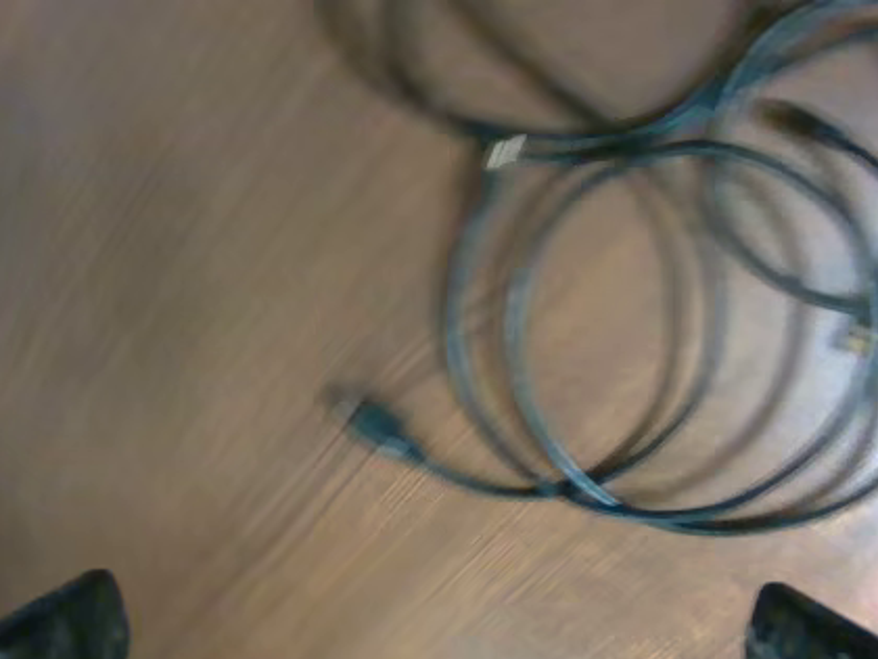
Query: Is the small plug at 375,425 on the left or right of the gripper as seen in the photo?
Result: left
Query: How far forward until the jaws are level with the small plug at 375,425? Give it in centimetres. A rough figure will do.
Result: 23
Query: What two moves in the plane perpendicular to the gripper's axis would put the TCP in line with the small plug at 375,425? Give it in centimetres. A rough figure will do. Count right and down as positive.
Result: [-4, 10]
